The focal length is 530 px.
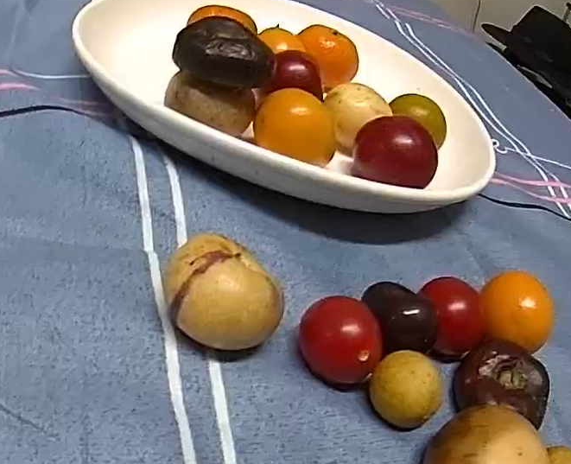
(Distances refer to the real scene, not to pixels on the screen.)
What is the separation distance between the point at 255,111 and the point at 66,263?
4.47 inches

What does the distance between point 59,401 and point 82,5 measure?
35.0cm

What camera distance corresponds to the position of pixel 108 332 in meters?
0.16

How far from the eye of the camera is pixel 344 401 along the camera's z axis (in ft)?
0.56

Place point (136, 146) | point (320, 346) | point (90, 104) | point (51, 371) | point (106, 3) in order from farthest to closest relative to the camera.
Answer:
point (106, 3) > point (90, 104) > point (136, 146) > point (320, 346) > point (51, 371)

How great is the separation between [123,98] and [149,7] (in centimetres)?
15.0

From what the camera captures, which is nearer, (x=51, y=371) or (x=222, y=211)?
(x=51, y=371)

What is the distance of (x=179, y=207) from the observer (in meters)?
0.21

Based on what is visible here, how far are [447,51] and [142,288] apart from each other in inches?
18.82

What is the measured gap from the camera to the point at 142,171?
0.708 feet

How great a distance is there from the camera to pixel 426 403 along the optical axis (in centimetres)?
16.3

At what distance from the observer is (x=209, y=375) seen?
0.16 meters

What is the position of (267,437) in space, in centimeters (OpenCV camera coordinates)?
(-0.4, 6.2, 15.3)

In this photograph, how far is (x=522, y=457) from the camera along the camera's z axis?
0.469ft

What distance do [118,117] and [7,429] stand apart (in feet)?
0.56

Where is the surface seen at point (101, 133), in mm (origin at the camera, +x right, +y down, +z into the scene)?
(-79, -46, 225)

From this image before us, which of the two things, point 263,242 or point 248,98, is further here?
point 248,98

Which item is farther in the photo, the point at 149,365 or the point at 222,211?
the point at 222,211

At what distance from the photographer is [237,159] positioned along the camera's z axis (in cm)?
21.4

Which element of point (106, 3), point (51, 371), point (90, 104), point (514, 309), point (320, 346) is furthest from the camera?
point (106, 3)

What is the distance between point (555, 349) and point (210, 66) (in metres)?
0.21

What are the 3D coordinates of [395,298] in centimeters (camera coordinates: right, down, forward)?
(4.0, 2.2, 18.7)

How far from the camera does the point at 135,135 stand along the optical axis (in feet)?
0.78
